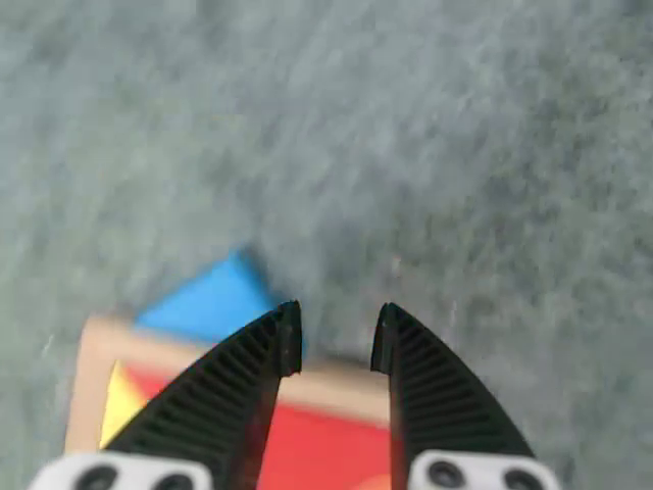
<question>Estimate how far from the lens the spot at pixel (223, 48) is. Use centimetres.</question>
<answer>12.0 cm</answer>
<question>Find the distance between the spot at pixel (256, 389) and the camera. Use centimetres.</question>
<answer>9.4 cm</answer>
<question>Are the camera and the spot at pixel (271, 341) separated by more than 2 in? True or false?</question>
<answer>true</answer>
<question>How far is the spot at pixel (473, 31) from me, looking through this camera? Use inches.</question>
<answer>4.8 in</answer>
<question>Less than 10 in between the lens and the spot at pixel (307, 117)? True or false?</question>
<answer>true</answer>
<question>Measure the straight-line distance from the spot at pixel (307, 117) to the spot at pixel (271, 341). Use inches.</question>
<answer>2.4 in</answer>
